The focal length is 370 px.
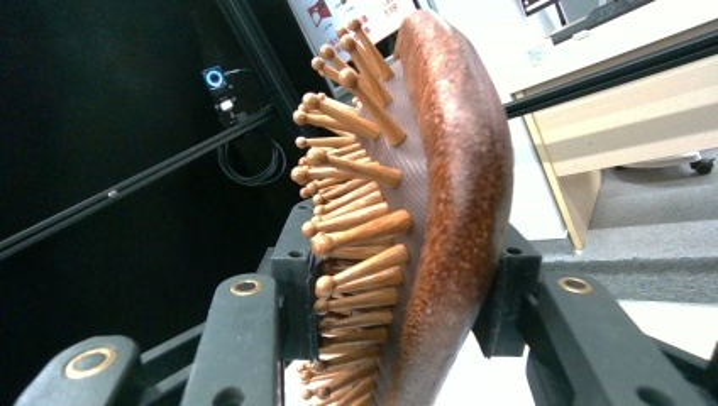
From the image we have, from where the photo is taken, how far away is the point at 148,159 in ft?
3.921

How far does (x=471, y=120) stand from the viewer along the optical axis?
0.067 metres

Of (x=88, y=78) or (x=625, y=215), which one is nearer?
(x=88, y=78)

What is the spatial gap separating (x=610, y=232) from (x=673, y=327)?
1.218 metres

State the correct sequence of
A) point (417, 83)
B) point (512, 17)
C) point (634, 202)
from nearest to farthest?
point (417, 83) → point (512, 17) → point (634, 202)

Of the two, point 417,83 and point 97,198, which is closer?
point 417,83

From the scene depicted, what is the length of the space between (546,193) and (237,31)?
1.265 metres

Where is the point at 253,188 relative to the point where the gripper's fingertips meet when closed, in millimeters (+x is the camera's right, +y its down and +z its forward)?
(-420, -62, 1332)

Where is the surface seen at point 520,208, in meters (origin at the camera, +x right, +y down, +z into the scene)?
(0.636, 0.025, 1.437)

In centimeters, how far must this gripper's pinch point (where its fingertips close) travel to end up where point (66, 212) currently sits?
120.8

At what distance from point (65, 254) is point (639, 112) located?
170.9 centimetres

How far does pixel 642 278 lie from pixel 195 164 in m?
1.521

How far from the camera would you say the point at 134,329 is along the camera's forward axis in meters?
1.139

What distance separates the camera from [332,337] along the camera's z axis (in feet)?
0.297

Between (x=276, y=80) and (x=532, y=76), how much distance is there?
0.885 meters

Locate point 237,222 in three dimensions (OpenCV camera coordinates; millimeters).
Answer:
(-454, 75, 1391)

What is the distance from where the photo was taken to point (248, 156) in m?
1.453

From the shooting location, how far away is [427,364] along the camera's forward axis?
76 millimetres

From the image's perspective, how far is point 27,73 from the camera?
1.010 metres

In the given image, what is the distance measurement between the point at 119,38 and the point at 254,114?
0.483m

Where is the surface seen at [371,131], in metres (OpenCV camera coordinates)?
(0.003, -0.018, 0.095)

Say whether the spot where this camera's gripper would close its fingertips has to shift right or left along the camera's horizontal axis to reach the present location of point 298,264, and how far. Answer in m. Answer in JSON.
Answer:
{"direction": "left", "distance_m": 0.022}

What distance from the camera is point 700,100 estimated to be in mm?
997

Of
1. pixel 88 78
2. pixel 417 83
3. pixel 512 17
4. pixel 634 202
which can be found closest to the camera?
pixel 417 83

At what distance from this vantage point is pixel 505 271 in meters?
0.084

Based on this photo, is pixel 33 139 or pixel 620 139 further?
pixel 620 139

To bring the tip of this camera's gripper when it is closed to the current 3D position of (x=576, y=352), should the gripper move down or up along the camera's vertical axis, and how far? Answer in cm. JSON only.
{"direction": "down", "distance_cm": 2.0}
